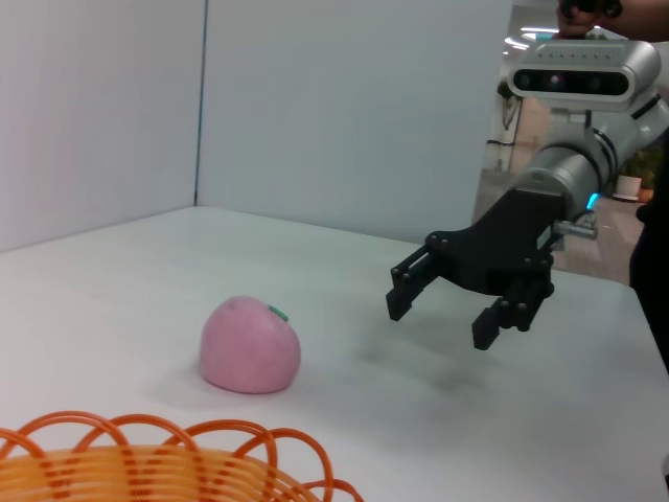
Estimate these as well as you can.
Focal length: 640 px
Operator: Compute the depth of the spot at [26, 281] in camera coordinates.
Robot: About 0.509 m
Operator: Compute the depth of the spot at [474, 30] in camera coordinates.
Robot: About 0.728 m
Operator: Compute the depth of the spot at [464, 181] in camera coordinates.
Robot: About 0.768 m
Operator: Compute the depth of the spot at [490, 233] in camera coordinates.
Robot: About 0.393 m
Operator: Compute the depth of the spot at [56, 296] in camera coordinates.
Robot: About 0.484 m
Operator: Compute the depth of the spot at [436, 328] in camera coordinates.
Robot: About 0.502 m
